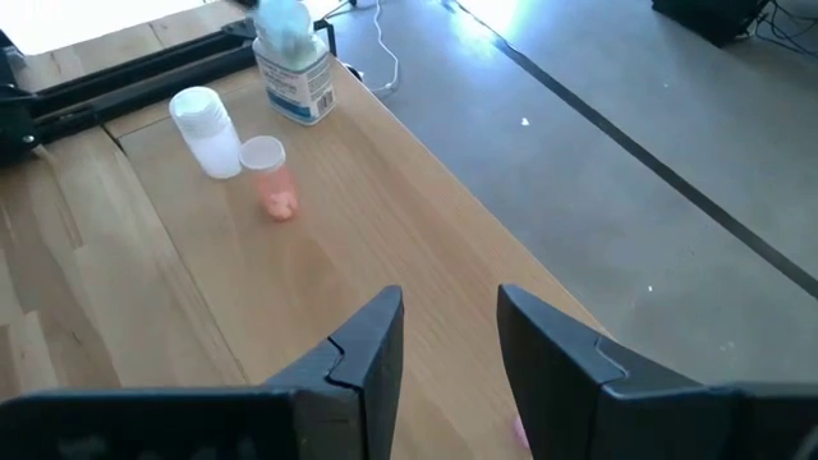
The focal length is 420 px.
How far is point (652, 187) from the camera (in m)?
1.630
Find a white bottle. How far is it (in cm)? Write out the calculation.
Position in the image: (205, 130)
Edges: (186, 88), (230, 176)
Apparent size = √((230 − 186)² + (176 − 88)²) = 98 px
Physical size ≈ 6.6 cm
Distance from the camera = focal length × physical size / apparent size = 420 × 6.6 / 98 = 28.3 cm
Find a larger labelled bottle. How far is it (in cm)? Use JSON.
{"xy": [293, 63], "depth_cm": 29.6}
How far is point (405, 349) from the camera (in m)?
0.253
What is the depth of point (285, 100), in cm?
32.7
